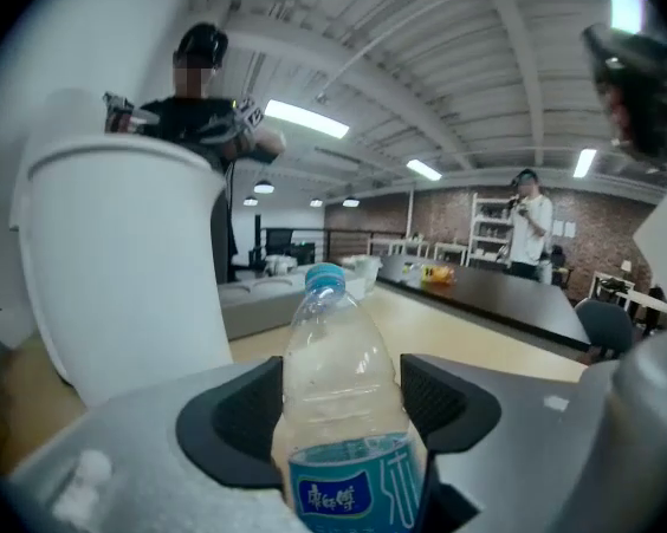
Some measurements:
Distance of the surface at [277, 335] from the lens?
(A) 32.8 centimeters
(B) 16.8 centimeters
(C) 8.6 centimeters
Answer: A
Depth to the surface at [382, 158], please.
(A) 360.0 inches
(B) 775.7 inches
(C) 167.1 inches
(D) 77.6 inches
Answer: C
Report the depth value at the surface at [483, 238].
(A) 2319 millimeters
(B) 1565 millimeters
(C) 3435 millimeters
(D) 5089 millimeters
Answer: C
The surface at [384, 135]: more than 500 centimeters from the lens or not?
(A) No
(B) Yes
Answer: A
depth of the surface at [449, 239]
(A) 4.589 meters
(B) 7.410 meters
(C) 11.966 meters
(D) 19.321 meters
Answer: A
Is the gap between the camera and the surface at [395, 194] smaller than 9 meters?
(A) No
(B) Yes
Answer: B
